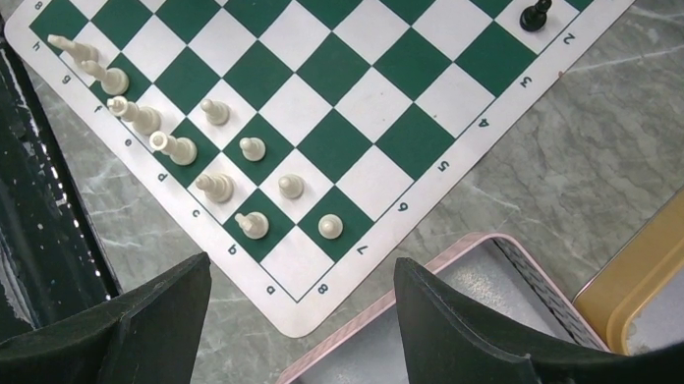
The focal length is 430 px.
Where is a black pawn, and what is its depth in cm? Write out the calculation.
Location: (533, 19)
Edge pixels: (521, 26), (549, 7)
Size in pixels = √((549 − 521)² + (26 − 7)²) = 34 px
Physical size ≈ 1.9 cm
Distance from the camera = focal length × physical size / size in pixels = 430 × 1.9 / 34 = 24.0 cm
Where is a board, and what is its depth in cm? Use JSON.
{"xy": [379, 74], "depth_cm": 28.3}
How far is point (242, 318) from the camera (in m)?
0.290
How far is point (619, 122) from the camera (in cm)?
26.1
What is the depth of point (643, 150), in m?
0.258
